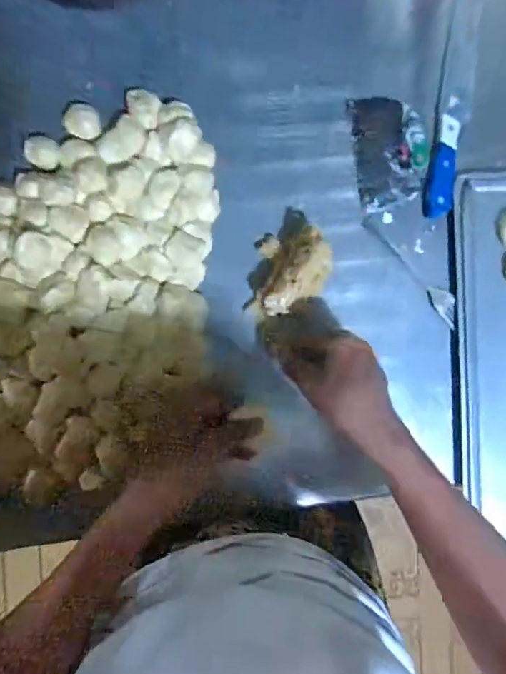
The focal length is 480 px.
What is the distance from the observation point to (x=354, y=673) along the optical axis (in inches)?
12.66

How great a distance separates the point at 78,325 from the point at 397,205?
0.376 meters

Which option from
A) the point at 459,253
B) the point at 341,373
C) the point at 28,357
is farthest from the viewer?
the point at 459,253

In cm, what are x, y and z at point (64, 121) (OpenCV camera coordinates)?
(-19.8, -22.6, 52.2)

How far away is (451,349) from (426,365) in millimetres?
34

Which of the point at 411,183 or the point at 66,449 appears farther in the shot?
the point at 411,183

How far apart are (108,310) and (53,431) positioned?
0.136 m

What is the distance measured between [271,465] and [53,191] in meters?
0.371

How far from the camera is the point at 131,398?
50.8 centimetres

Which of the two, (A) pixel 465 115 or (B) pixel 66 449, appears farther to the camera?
(A) pixel 465 115

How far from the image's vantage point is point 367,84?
0.558 m

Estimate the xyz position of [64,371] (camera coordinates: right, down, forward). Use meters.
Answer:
(-0.192, 0.036, 0.493)

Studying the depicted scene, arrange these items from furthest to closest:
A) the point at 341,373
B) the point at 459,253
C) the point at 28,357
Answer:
the point at 459,253 > the point at 28,357 > the point at 341,373

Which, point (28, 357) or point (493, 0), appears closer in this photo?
point (28, 357)

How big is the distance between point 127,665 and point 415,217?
0.513m

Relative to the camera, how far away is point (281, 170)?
1.841 ft

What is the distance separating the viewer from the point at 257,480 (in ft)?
1.752

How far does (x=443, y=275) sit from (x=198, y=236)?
0.285m

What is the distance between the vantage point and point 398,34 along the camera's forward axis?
555 millimetres

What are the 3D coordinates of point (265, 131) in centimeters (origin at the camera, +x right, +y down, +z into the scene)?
(1.5, -23.4, 56.0)

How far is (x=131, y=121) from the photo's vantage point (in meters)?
0.517

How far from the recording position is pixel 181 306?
51.7cm

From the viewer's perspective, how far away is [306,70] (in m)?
0.552
